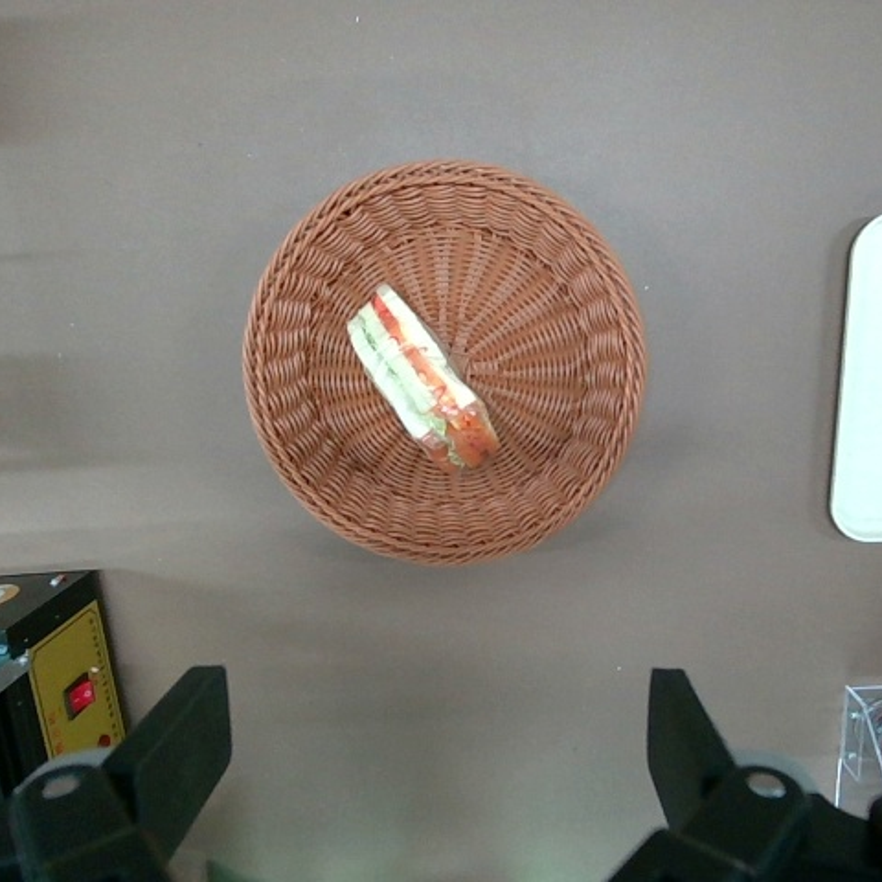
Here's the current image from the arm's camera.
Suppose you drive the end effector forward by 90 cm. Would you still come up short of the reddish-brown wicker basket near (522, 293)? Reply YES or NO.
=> NO
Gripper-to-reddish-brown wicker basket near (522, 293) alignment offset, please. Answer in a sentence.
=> The offset is 3.4 cm to the right and 10.8 cm up.
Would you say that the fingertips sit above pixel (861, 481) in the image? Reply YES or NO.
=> NO.
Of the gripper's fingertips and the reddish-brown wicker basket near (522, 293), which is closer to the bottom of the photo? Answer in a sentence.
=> The gripper's fingertips are closer to the bottom edge than the reddish-brown wicker basket near (522, 293).
